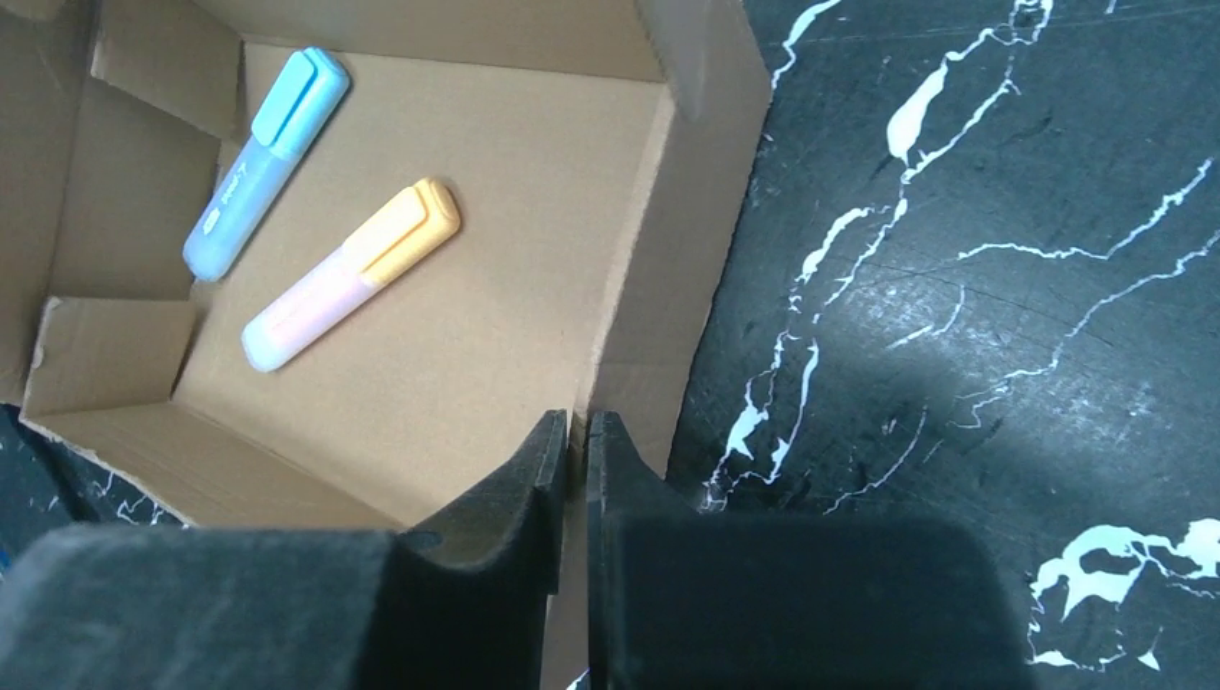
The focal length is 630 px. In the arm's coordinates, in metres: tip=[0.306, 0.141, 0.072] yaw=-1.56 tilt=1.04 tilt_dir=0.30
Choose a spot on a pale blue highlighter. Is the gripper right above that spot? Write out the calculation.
Pale blue highlighter: pixel (307, 92)
Spot straight below the gripper: (578, 425)
Offset right in the image ≈ -0.144 m
Offset up in the image ≈ 0.134 m
Image right, in the arm's axes = (cos(yaw), sin(yaw)) = (cos(-1.56), sin(-1.56)) = (0.011, -1.000)
Image up, in the arm's axes = (-sin(yaw), cos(yaw)) = (1.000, 0.011)
Move = offset right × image right + offset up × image up = -0.144 × (0.011, -1.000) + 0.134 × (1.000, 0.011) = (0.132, 0.145) m
New position = tip + move = (0.306, 0.141) + (0.132, 0.145) = (0.438, 0.286) m
Distance to move = √(0.132² + 0.145²) = 0.196 m
Lined up (within 0.02 m)? 0.196 ≥ 0.02, so no
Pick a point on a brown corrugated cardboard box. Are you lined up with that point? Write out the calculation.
Brown corrugated cardboard box: pixel (577, 107)
Spot straight below the gripper: (578, 425)
Offset right in the image ≈ -0.026 m
Offset up in the image ≈ 0.108 m
Image right, in the arm's axes = (cos(yaw), sin(yaw)) = (cos(-1.56), sin(-1.56)) = (0.011, -1.000)
Image up, in the arm's axes = (-sin(yaw), cos(yaw)) = (1.000, 0.011)
Move = offset right × image right + offset up × image up = -0.026 × (0.011, -1.000) + 0.108 × (1.000, 0.011) = (0.108, 0.027) m
New position = tip + move = (0.306, 0.141) + (0.108, 0.027) = (0.414, 0.168) m
Distance to move = √(0.108² + 0.027²) = 0.111 m
Lined up (within 0.02 m)? 0.111 ≥ 0.02, so no
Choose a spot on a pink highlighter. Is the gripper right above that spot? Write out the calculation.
Pink highlighter: pixel (409, 229)
Spot straight below the gripper: (578, 425)
Offset right in the image ≈ -0.087 m
Offset up in the image ≈ 0.069 m
Image right, in the arm's axes = (cos(yaw), sin(yaw)) = (cos(-1.56), sin(-1.56)) = (0.011, -1.000)
Image up, in the arm's axes = (-sin(yaw), cos(yaw)) = (1.000, 0.011)
Move = offset right × image right + offset up × image up = -0.087 × (0.011, -1.000) + 0.069 × (1.000, 0.011) = (0.068, 0.088) m
New position = tip + move = (0.306, 0.141) + (0.068, 0.088) = (0.374, 0.229) m
Distance to move = √(0.068² + 0.088²) = 0.111 m
Lined up (within 0.02 m)? 0.111 ≥ 0.02, so no
